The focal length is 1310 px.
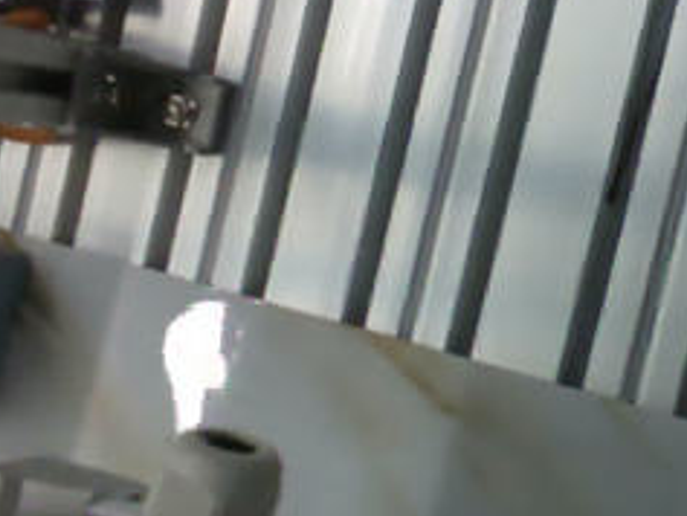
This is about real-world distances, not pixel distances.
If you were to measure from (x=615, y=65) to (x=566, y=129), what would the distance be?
0.085ft

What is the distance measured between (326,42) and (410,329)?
103 mm

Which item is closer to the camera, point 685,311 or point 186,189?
point 685,311

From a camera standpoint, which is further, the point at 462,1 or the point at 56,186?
the point at 56,186

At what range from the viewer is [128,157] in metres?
0.49

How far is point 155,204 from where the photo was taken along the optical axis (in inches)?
19.11

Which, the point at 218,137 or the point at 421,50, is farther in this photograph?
the point at 218,137

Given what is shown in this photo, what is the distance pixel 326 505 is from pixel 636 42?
187mm

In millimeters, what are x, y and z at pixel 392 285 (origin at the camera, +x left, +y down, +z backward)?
(-16, 9, -445)

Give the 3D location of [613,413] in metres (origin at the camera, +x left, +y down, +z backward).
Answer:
(-0.084, 0.049, -0.408)

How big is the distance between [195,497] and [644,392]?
178 millimetres

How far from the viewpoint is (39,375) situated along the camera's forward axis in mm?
506

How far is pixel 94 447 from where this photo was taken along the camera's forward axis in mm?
496

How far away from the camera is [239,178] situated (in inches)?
18.55

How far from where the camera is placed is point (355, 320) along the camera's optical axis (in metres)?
0.45

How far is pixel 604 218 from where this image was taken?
413 millimetres

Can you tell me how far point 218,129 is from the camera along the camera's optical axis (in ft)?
1.55

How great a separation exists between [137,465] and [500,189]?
0.544 feet

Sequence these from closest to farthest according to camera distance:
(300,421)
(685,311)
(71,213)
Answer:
(685,311) → (300,421) → (71,213)

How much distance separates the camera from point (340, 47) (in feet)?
1.49

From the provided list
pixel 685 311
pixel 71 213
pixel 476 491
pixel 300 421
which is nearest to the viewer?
pixel 685 311

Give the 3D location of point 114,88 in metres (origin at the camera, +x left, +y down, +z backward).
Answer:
(0.077, -0.058, -0.464)

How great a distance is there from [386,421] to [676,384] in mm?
100
